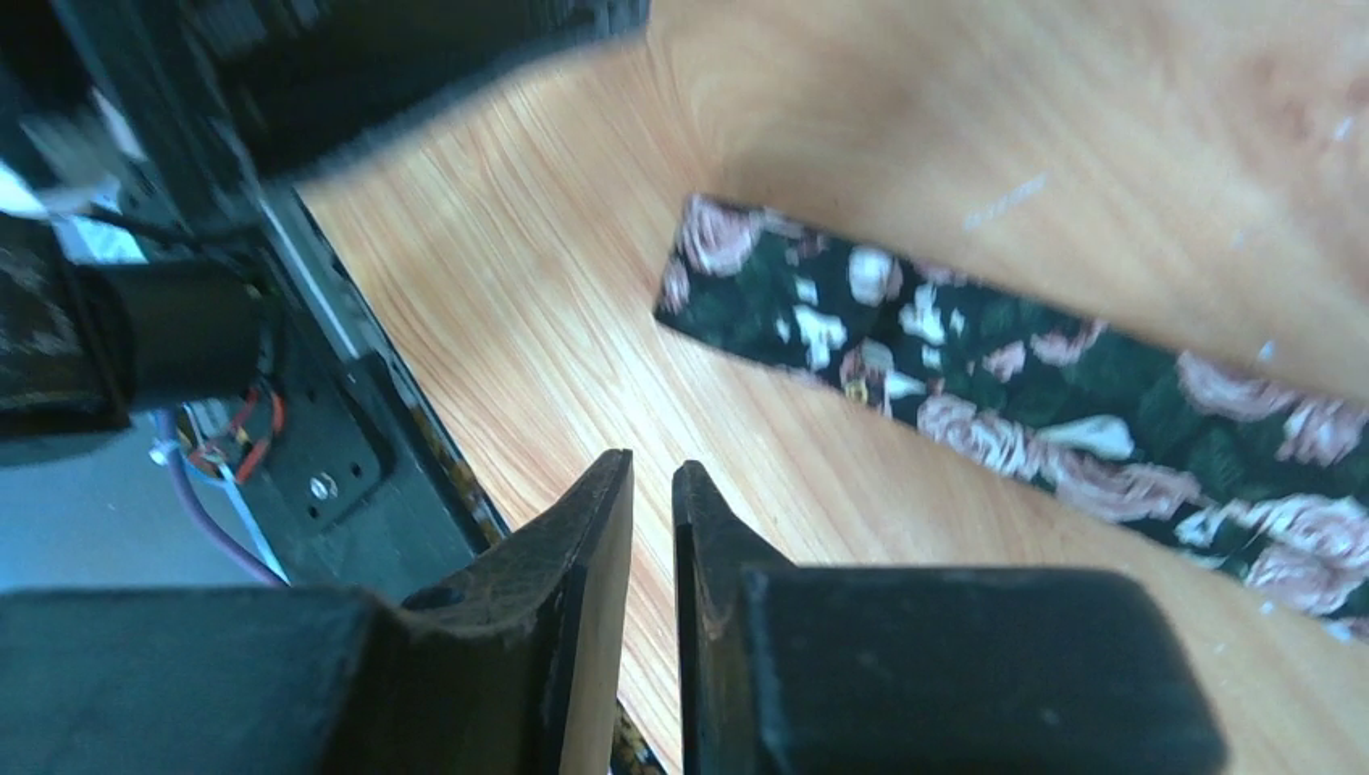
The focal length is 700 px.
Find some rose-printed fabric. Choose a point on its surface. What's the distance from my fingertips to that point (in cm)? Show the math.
Where the fingertips would meet: at (649, 467), depth: about 14.9 cm
Rose-printed fabric: at (1205, 456), depth: about 16.3 cm
Forward = object depth - fingertip depth = 16.3 - 14.9 = 1.4 cm
Right of the fingertips: about 13.2 cm
Down from the fingertips: about -0.1 cm
Distance = sqrt(forward^2 + right^2 + down^2) = sqrt(1.4^2 + 13.2^2 + (-0.1)^2) = 13.3 cm
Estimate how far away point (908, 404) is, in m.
0.198
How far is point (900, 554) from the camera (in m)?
0.213
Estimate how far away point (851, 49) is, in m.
0.194
